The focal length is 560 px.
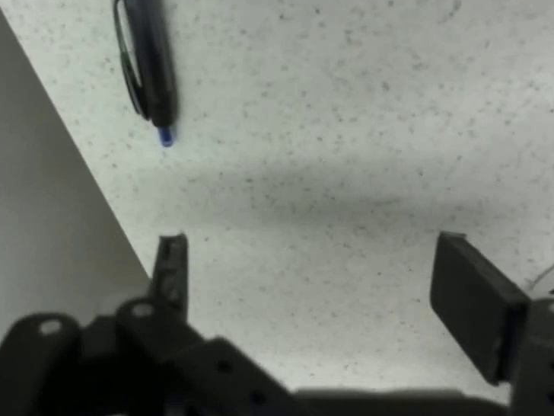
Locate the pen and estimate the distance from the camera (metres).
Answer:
(148, 40), 0.171 metres

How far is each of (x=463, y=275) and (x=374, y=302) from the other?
0.315ft

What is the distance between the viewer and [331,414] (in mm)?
90

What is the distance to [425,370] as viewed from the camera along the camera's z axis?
10.88 inches

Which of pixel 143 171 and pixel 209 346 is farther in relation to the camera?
pixel 143 171

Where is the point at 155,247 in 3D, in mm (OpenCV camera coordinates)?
(-55, 18, 248)

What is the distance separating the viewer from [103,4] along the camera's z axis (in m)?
0.170

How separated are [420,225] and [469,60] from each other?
0.067 metres

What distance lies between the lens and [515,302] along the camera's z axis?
0.444ft

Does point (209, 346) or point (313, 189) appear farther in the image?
point (313, 189)

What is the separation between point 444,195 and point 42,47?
14.9cm

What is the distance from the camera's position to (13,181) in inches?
11.11

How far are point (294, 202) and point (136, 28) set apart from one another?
0.284 ft

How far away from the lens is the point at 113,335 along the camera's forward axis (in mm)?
115

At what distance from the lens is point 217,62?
177mm

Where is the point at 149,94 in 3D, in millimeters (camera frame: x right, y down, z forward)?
(-43, -39, 184)

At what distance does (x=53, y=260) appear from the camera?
306 millimetres

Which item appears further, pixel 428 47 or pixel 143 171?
pixel 143 171
